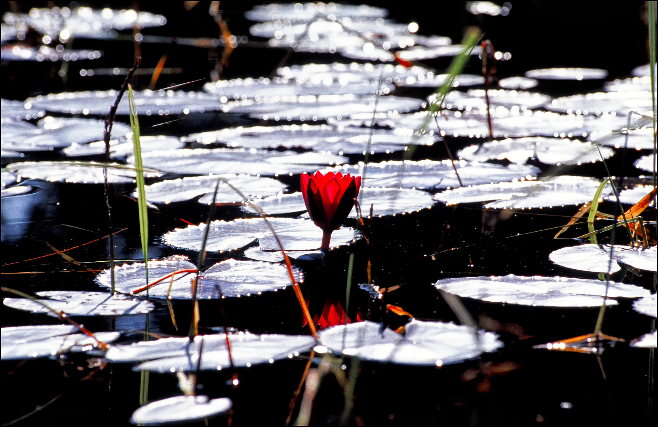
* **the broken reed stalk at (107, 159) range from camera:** 150 cm
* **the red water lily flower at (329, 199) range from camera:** 155 cm
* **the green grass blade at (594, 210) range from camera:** 161 cm
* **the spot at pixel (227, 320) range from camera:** 137 cm
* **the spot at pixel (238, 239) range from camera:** 164 cm
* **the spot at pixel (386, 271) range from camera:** 152 cm
